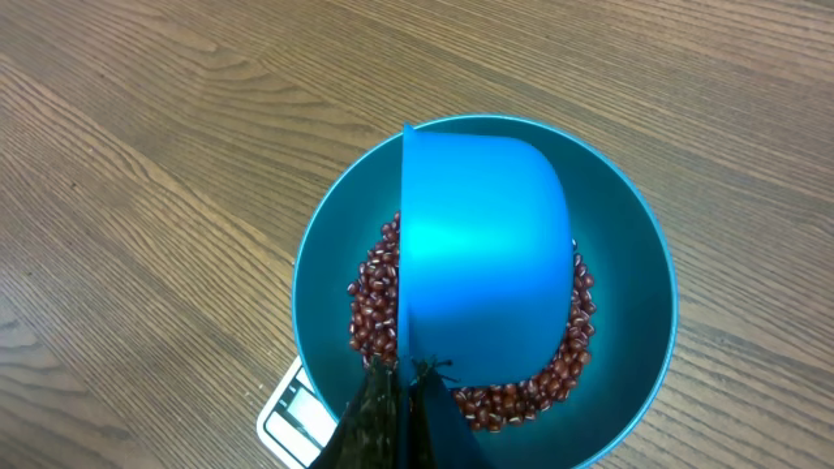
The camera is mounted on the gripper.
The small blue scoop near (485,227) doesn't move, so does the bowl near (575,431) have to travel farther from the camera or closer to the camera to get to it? closer
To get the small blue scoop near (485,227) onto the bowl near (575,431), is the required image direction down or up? down
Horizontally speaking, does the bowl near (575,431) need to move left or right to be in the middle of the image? left
